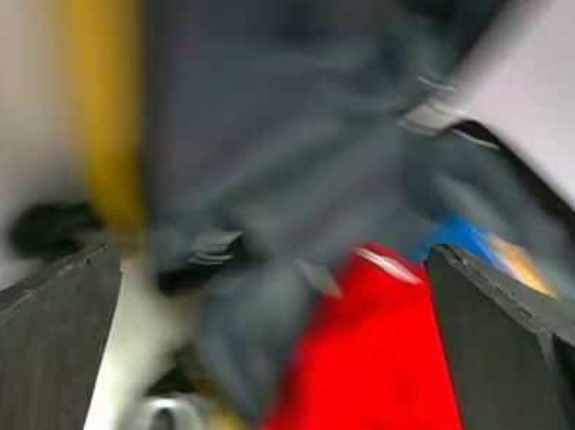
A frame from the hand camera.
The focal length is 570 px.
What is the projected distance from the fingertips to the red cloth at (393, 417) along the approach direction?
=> About 5.4 centimeters.
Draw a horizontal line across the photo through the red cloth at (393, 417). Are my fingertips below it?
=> No.
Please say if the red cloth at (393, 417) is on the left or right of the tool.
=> Right.
